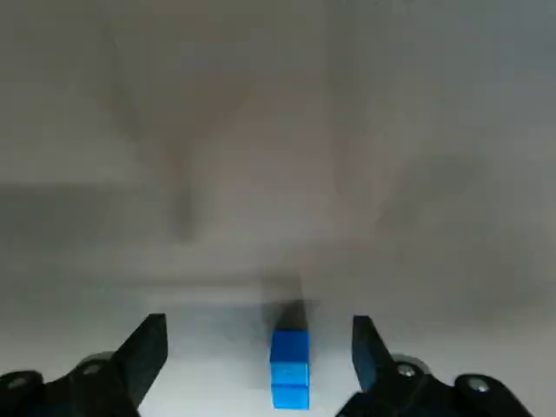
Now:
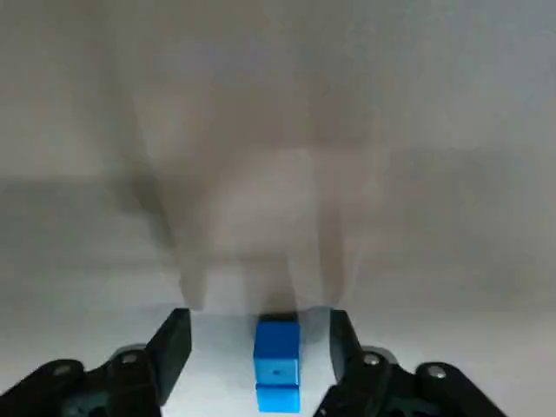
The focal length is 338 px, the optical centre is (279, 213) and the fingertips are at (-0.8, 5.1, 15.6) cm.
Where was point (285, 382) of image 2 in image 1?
[296, 383]
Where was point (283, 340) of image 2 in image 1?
[296, 345]
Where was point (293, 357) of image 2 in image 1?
[304, 361]
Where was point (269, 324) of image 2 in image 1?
[284, 332]
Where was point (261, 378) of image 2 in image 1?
[275, 379]
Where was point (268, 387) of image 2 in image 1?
[281, 386]
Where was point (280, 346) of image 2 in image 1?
[294, 351]
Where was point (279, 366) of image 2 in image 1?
[291, 368]
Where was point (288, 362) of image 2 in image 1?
[300, 365]
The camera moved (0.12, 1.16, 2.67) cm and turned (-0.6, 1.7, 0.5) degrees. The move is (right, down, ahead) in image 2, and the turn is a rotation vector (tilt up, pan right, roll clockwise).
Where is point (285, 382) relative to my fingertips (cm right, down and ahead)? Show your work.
In image 1: (296, 383)
Lens distortion: small
With the camera's turn undone = (296, 383) rotated by (0.6, -1.7, -0.5) degrees = (287, 378)
Shift in y = 378 - 382 = -4 px, too small to triangulate
Depth by eye: about 14.2 cm
Right of the camera = (x - centre x) * depth / focal length = (285 - 279) * 14.2 / 338 = 0.3 cm
Down from the camera = (y - centre y) * depth / focal length = (382 - 213) * 14.2 / 338 = 7.1 cm
Offset = (right, down, depth) - fingertips = (0.3, 7.1, 14.2) - (-0.8, 5.1, 15.6) = (1.1, 2.0, -1.4) cm
Would closing now pinch that exact spot? no
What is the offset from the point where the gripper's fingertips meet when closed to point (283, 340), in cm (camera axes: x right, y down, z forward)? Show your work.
In image 1: (296, 345)
Lens distortion: small
With the camera's turn undone = (296, 345) rotated by (0.6, -1.7, -0.5) degrees = (287, 341)
Shift in x = 287 - 283 = 4 px, too small to triangulate
Depth by eye: about 14.3 cm
Right of the camera = (x - centre x) * depth / focal length = (283 - 279) * 14.3 / 338 = 0.2 cm
Down from the camera = (y - centre y) * depth / focal length = (340 - 213) * 14.3 / 338 = 5.4 cm
Offset = (right, down, depth) - fingertips = (0.2, 5.4, 14.3) - (-0.8, 5.1, 15.6) = (1.0, 0.3, -1.3) cm
Would closing now pinch that exact spot? yes
